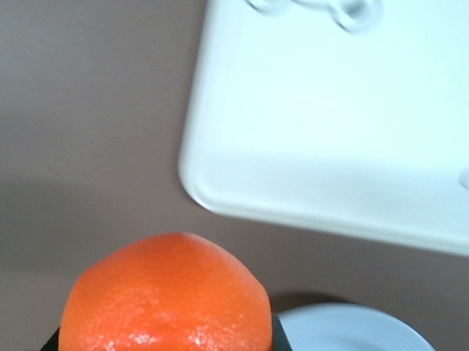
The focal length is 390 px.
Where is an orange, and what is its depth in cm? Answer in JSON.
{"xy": [165, 334], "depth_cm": 10.6}
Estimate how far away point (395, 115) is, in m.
0.306
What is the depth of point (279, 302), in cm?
34.2
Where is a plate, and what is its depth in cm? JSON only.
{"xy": [366, 342], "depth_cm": 33.1}
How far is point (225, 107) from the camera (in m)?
0.300
